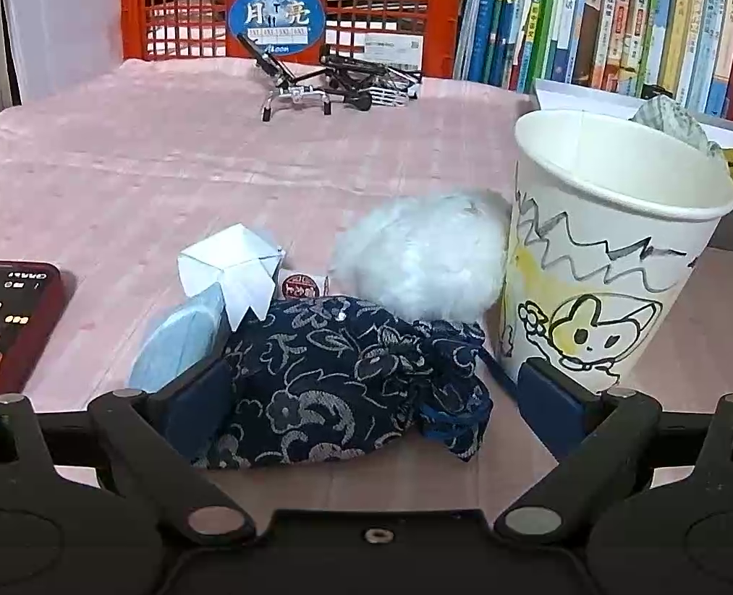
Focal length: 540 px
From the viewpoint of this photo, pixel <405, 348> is 16.9 cm away.
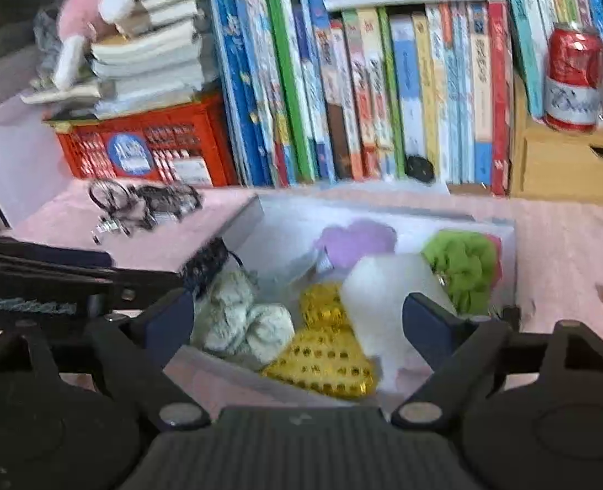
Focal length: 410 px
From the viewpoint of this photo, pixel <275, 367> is 29.6 cm away.
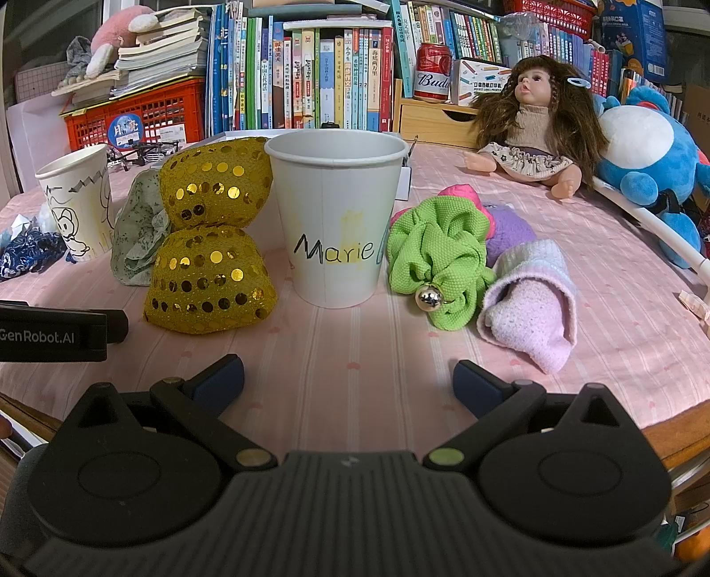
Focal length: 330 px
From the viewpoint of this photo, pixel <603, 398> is 6.7 cm away.
